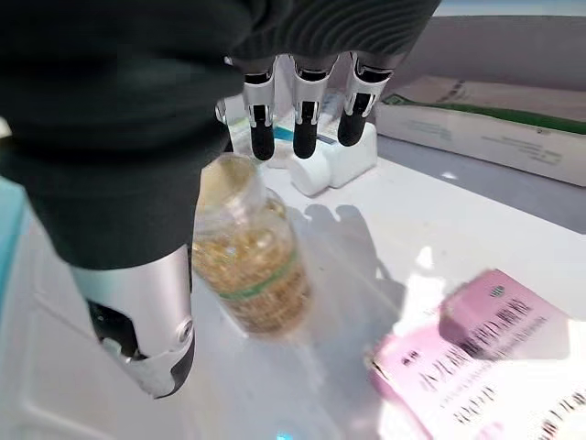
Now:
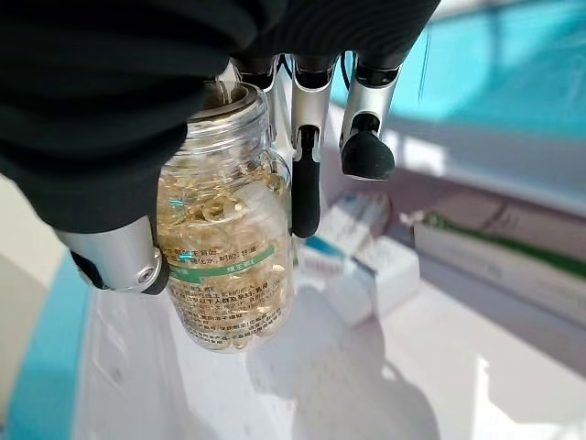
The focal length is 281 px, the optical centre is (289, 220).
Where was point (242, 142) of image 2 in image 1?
moved
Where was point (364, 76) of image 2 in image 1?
on the gripper
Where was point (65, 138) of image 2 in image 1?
on the gripper
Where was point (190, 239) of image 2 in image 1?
moved
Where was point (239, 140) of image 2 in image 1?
moved
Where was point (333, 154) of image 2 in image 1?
hidden
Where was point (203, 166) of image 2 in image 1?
moved
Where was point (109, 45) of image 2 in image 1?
on the gripper
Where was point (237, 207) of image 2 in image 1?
moved
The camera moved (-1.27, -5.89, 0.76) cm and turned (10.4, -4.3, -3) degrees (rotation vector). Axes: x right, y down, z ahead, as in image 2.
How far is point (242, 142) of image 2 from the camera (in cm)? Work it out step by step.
Same point in image 1: it moved, so can't triangulate
Depth ≈ 8.0 cm
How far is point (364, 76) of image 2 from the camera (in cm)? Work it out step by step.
Same point in image 1: it moves with the camera, so can't triangulate
Depth ≈ 9.7 cm
